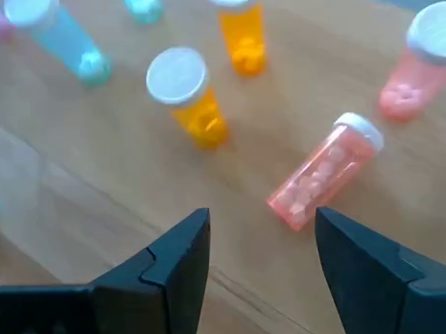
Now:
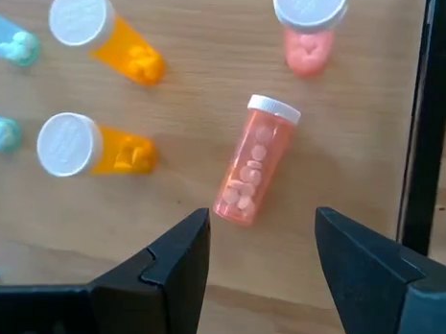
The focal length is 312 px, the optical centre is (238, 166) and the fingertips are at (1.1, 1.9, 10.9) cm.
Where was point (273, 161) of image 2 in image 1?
[340, 181]
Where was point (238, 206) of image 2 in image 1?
[290, 210]
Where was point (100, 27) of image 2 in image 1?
out of view
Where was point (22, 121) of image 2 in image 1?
[115, 65]
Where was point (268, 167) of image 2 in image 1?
[331, 185]
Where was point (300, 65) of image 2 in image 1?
[392, 106]
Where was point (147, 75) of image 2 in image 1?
[247, 66]
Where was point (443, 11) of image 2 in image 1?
out of view
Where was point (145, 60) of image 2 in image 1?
[252, 52]
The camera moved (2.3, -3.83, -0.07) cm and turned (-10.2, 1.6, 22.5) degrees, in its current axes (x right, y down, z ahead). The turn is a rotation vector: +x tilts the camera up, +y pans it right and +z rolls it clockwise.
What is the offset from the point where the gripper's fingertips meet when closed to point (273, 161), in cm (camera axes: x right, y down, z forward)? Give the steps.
Same point in image 1: (340, 181)
Lens distortion: small
Without the rotation = (340, 181) rotated by (10.2, -1.6, -22.5) degrees = (320, 88)
Parallax in y = 88 − 161 = -73 px
Pixels from centre = 88 − 166 = -78 px
Depth = (focal length × move down − pixels from centre × move ahead) ÷ parallax = (312 × (-3.83) − (-78) × (-0.07)) ÷ (-73) = (-1194.96 − 5.46) ÷ (-73) = -1200.42 ÷ (-73) = 16.4 cm
Right of the camera = (x − centre x) × depth ÷ focal length = (273 − 238) × 16.4 ÷ 312 = 1.8 cm
Down from the camera = (y − centre y) × depth ÷ focal length = (161 − 166) × 16.4 ÷ 312 = -0.3 cm
From the fingertips = (right, down, depth) − fingertips = (1.8, -0.3, 16.4) − (1.1, 1.9, 10.9) = (0.7, -2.2, 5.5) cm
Is that point where the fingertips would close? no
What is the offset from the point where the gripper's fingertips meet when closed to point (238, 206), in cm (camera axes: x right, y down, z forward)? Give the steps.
Same point in image 1: (290, 210)
Lens distortion: small
Without the rotation = (290, 210) rotated by (10.2, -1.6, -22.5) degrees = (283, 134)
Parallax in y = 134 − 206 = -72 px
Pixels from centre = 134 − 166 = -32 px
Depth = (focal length × move down − pixels from centre × move ahead) ÷ parallax = (312 × (-3.83) − (-32) × (-0.07)) ÷ (-72) = (-1194.96 − 2.24) ÷ (-72) = -1197.2 ÷ (-72) = 16.6 cm
Right of the camera = (x − centre x) × depth ÷ focal length = (238 − 238) × 16.6 ÷ 312 = 0.0 cm
Down from the camera = (y − centre y) × depth ÷ focal length = (206 − 166) × 16.6 ÷ 312 = 2.1 cm
From the fingertips = (right, down, depth) − fingertips = (0.0, 2.1, 16.6) − (1.1, 1.9, 10.9) = (-1.1, 0.2, 5.7) cm
Is that point where the fingertips would close? no
